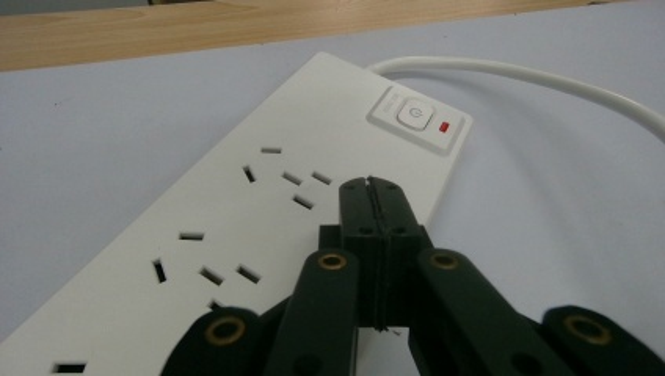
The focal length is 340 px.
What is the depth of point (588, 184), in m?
0.17
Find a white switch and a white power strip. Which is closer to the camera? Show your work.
White switch: pixel (416, 113), depth ≈ 15.1 cm
White power strip: pixel (214, 249), depth ≈ 10.9 cm
Depths: 10.9 < 15.1
Closer to the camera: white power strip
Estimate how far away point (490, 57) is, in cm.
23.0
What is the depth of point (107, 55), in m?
0.23
